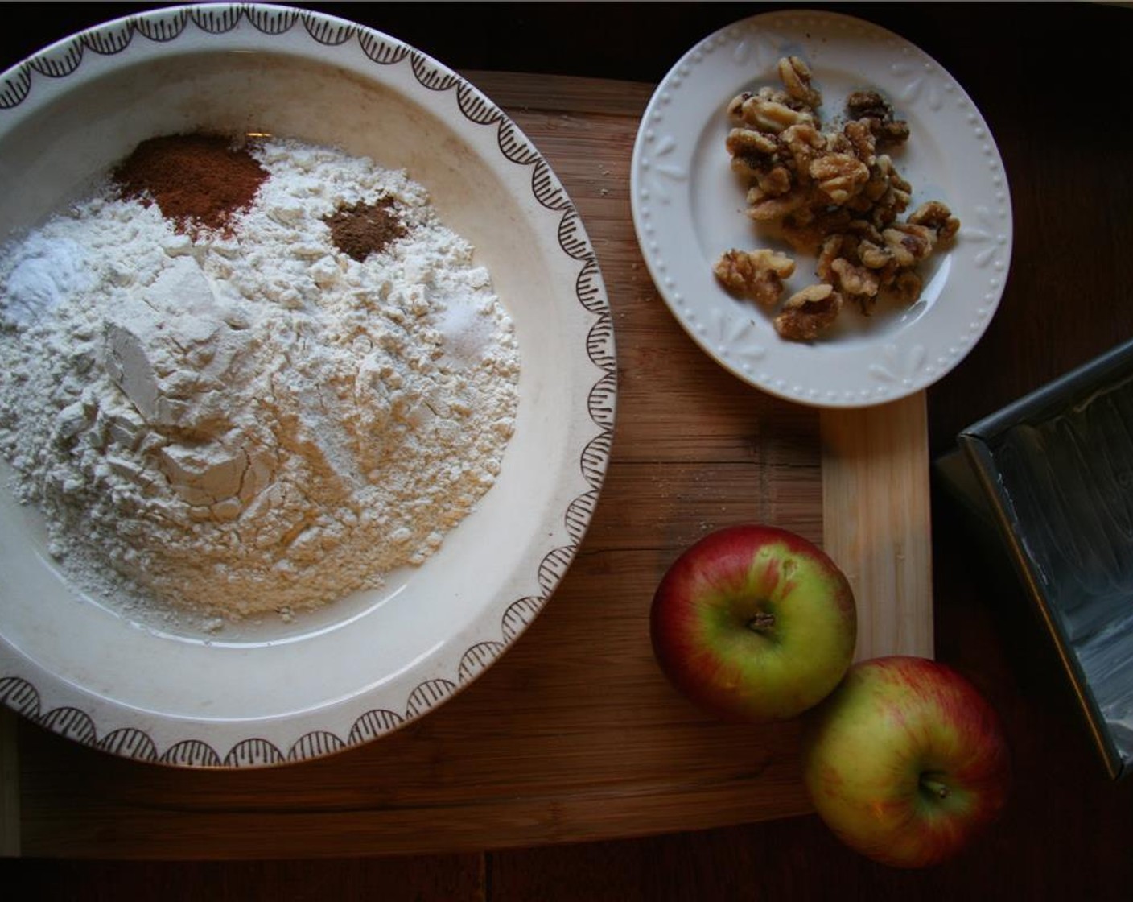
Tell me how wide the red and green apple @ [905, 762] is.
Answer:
roughly 0.074 m
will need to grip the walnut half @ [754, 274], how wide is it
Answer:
roughly 0.019 m
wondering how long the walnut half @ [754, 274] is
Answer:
roughly 0.030 m
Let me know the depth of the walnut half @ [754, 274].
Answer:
roughly 0.528 m
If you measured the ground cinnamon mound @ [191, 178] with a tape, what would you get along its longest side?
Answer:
roughly 0.054 m
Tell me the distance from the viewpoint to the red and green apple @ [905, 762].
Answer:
roughly 0.485 m
